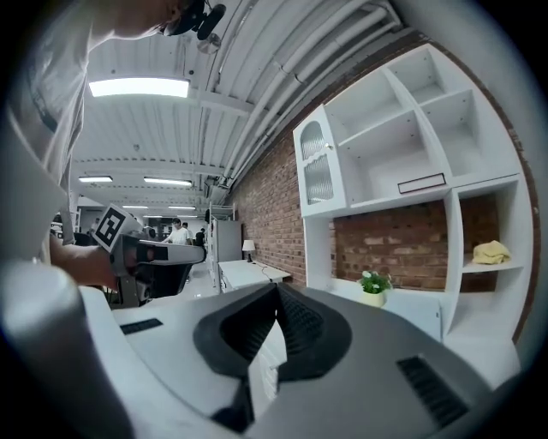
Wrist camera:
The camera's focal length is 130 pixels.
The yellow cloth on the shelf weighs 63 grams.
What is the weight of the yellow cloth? The yellow cloth weighs 63 grams.
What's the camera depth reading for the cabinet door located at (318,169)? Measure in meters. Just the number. 0.66
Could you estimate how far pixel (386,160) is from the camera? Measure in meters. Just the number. 0.54
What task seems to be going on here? A person seems to be handling a gripper device near a white desk and shelf unit, but the exact task isn't clear.
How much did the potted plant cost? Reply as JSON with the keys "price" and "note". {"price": null, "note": "The photo doesn't show what the potted plant cost."}
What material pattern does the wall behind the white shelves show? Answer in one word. Brick
